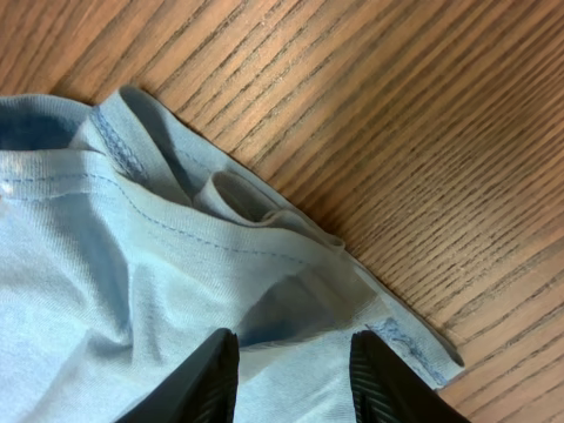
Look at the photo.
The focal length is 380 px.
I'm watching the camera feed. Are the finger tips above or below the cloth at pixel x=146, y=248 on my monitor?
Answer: below
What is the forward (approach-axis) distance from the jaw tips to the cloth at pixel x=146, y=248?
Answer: 0.045 meters
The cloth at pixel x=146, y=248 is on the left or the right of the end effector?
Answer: left
